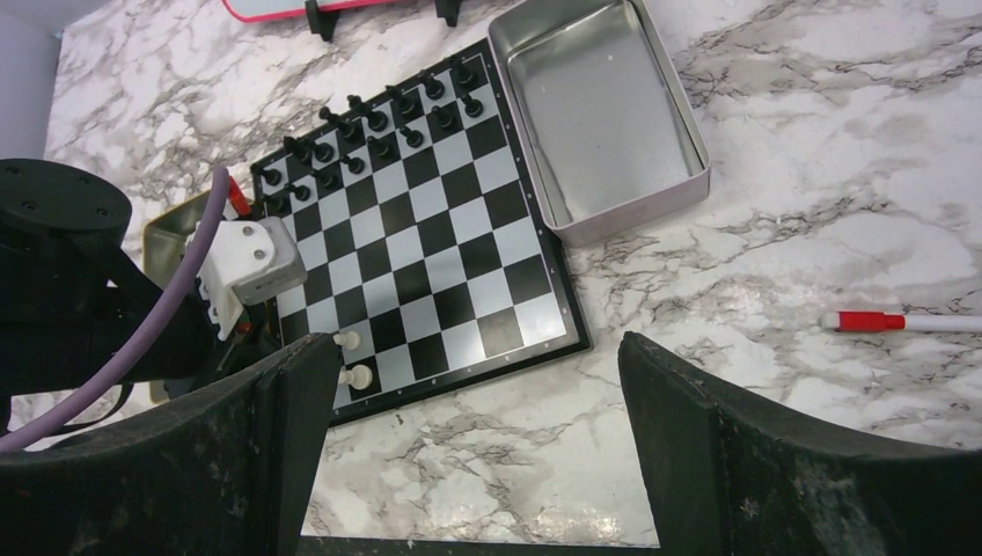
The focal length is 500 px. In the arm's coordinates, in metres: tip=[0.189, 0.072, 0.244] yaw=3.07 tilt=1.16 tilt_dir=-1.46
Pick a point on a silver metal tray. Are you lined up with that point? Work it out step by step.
Silver metal tray: at (608, 130)
Where the gripper would land if it went straight down: (615, 381)
Error right in the picture ≈ 0.008 m
Error up in the picture ≈ 0.191 m
Picture right, in the arm's axes = (cos(yaw), sin(yaw)) = (cos(3.07), sin(3.07)) = (-0.997, 0.072)
Picture up, in the arm's axes = (-sin(yaw), cos(yaw)) = (-0.072, -0.997)
Move = error right · picture right + error up · picture up = 0.008 · (-0.997, 0.072) + 0.191 · (-0.072, -0.997) = (-0.022, -0.190) m
New position = tip + move = (0.189, 0.072) + (-0.022, -0.190) = (0.167, -0.118) m
Length of the move = √((-0.022)² + (-0.190)²) = 0.191 m
Lined up (within 0.02 m)? 0.191 ≥ 0.02, so no
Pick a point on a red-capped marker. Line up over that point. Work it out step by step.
Red-capped marker: at (847, 321)
Where the gripper would land if it went straight down: (615, 381)
Error right in the picture ≈ 0.142 m
Error up in the picture ≈ 0.031 m
Picture right, in the arm's axes = (cos(yaw), sin(yaw)) = (cos(3.07), sin(3.07)) = (-0.997, 0.072)
Picture up, in the arm's axes = (-sin(yaw), cos(yaw)) = (-0.072, -0.997)
Move = error right · picture right + error up · picture up = 0.142 · (-0.997, 0.072) + 0.031 · (-0.072, -0.997) = (-0.144, -0.021) m
New position = tip + move = (0.189, 0.072) + (-0.144, -0.021) = (0.045, 0.051) m
Length of the move = √((-0.144)² + (-0.021)²) = 0.146 m
Already lined up (within 0.02 m)? 0.146 ≥ 0.02, so no
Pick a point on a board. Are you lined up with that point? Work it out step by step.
Board: at (431, 251)
Where the gripper would land if it went straight down: (615, 381)
Error right in the picture ≈ -0.139 m
Error up in the picture ≈ 0.107 m
Picture right, in the arm's axes = (cos(yaw), sin(yaw)) = (cos(3.07), sin(3.07)) = (-0.997, 0.072)
Picture up, in the arm's axes = (-sin(yaw), cos(yaw)) = (-0.072, -0.997)
Move = error right · picture right + error up · picture up = -0.139 · (-0.997, 0.072) + 0.107 · (-0.072, -0.997) = (0.131, -0.117) m
New position = tip + move = (0.189, 0.072) + (0.131, -0.117) = (0.320, -0.045) m
Length of the move = √(0.131² + (-0.117)²) = 0.176 m
Lined up (within 0.02 m)? 0.176 ≥ 0.02, so no
